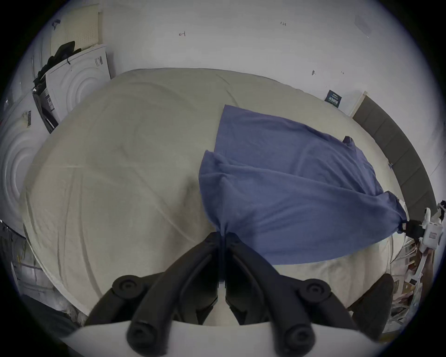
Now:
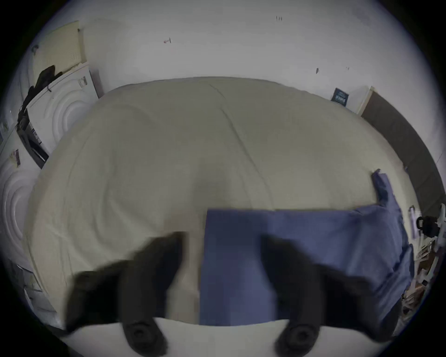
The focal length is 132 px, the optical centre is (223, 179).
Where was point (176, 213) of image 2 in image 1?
[194, 135]
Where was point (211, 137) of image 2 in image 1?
[217, 104]
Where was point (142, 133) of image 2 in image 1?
[166, 98]
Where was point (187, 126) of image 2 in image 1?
[200, 97]
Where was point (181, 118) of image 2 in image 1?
[195, 92]
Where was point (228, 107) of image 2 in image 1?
[230, 90]
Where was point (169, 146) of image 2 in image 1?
[188, 106]
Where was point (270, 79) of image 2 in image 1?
[268, 76]
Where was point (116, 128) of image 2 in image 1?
[140, 95]
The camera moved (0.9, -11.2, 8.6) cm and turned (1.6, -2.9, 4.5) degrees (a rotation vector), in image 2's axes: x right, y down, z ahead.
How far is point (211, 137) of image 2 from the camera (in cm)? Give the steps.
Same point in image 1: (217, 104)
Lens distortion: too large to triangulate
Depth by eye ≈ 23.5 cm
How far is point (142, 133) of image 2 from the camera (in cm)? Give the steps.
Same point in image 1: (166, 98)
Lens distortion: too large to triangulate
Depth by eye ≈ 23.9 cm
